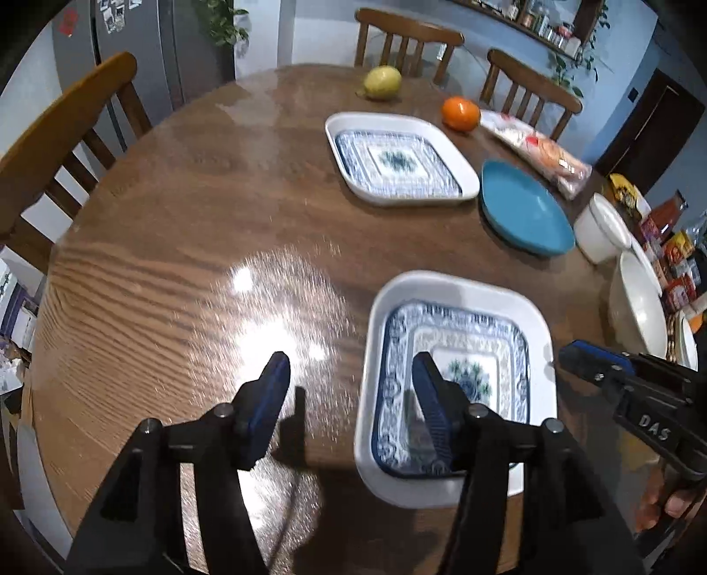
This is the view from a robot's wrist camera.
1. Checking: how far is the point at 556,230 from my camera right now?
25.3 cm
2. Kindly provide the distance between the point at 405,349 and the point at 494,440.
10.8 cm
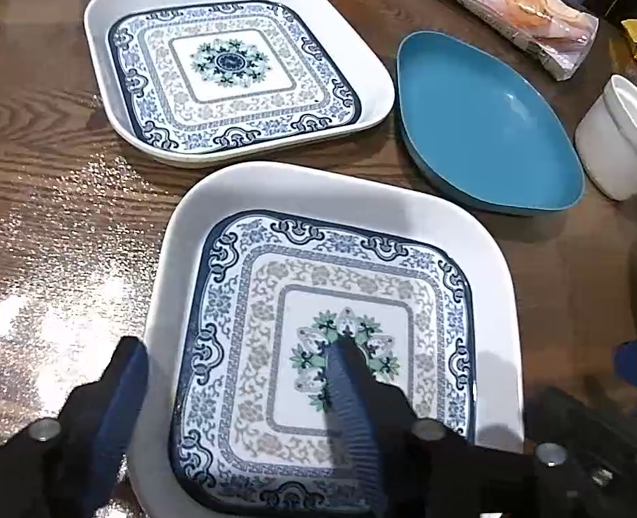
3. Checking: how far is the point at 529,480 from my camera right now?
7.1 cm
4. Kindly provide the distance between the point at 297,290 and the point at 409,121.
12.3 cm
